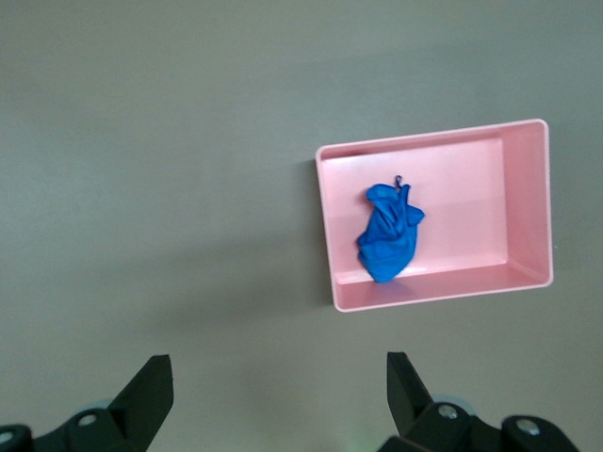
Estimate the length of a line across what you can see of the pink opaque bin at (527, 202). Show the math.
Real size ≈ 33.3 cm
Opposite edges: (325, 230), (549, 202)
Size in the image = sqrt((549 - 325)^2 + (230 - 202)^2) = 226 px
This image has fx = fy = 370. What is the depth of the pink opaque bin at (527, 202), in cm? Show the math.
Distance = focal length * real size / size in the image = 370 * 33.3 / 226 = 54.5 cm
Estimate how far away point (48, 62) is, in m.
0.58
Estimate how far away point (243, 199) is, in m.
0.61
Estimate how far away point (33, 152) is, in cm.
59.8
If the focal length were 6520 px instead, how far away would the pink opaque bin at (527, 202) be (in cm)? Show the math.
Distance = focal length * real size / size in the image = 6520 * 33.3 / 226 = 960.7 cm
